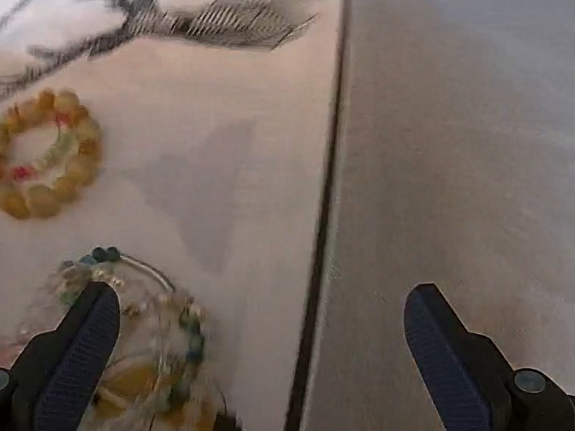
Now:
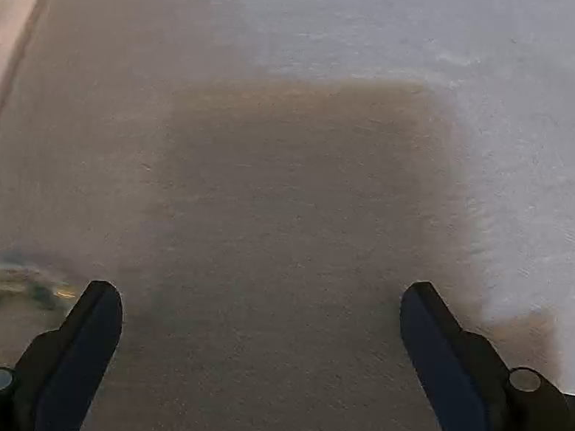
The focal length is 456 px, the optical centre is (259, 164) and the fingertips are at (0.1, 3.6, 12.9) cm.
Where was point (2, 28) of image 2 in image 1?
[317, 1]
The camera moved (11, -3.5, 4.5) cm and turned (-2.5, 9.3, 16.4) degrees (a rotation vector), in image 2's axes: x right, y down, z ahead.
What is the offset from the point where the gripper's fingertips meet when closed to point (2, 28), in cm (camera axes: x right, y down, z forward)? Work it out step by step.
Match in image 1: (317, 1)
Lens distortion: too large to triangulate
Depth ≈ 23.5 cm
Right of the camera ≈ -15.5 cm
Down from the camera ≈ -8.2 cm
Offset = (right, down, depth) - fingertips = (-15.5, -8.2, 23.5) - (0.1, 3.6, 12.9) = (-15.6, -11.8, 10.6) cm
If I closed now, would that point be between the fingertips? no
